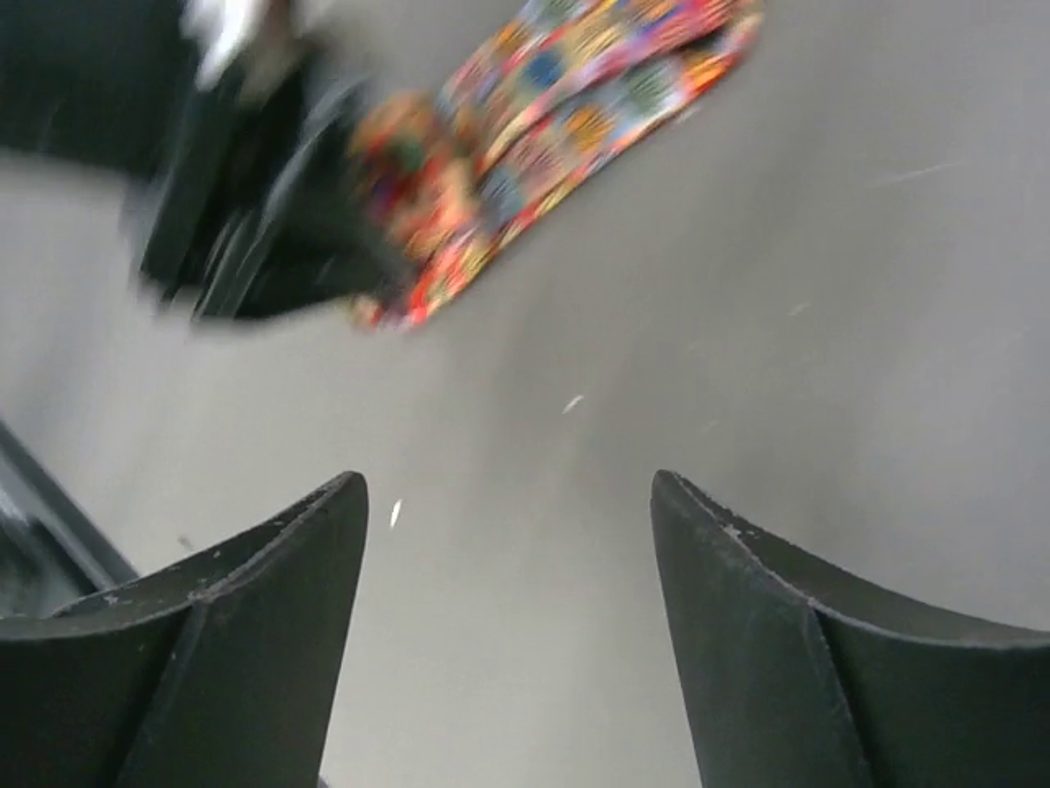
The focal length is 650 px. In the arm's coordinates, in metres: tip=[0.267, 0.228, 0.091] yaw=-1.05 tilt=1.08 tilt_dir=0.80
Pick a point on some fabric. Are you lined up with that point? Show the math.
Fabric: pixel (578, 77)
Spot straight below the gripper: (622, 488)
Gap right in the picture ≈ -0.007 m
Gap up in the picture ≈ 0.143 m
Picture right, in the arm's axes = (cos(yaw), sin(yaw)) = (cos(-1.05), sin(-1.05)) = (0.498, -0.867)
Picture up, in the arm's axes = (-sin(yaw), cos(yaw)) = (0.867, 0.498)
Move = gap right * picture right + gap up * picture up = -0.007 * (0.498, -0.867) + 0.143 * (0.867, 0.498) = (0.120, 0.077) m
Target = tip + move = (0.267, 0.228) + (0.120, 0.077) = (0.387, 0.305) m
Distance to move = sqrt(0.120^2 + 0.077^2) = 0.143 m
Lined up (within 0.02 m)? 0.143 >= 0.02, so no
